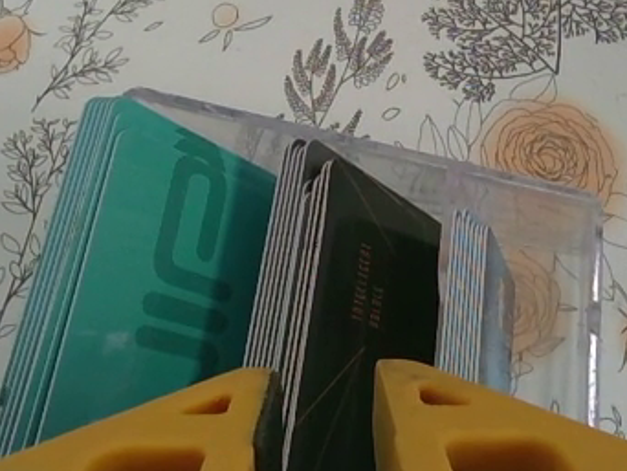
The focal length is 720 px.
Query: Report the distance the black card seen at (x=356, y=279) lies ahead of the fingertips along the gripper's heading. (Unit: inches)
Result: The black card seen at (x=356, y=279) lies ahead of the gripper tips, along the gripper axis, by 1.6 inches.
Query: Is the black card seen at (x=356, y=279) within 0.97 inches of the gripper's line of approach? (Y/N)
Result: Y.
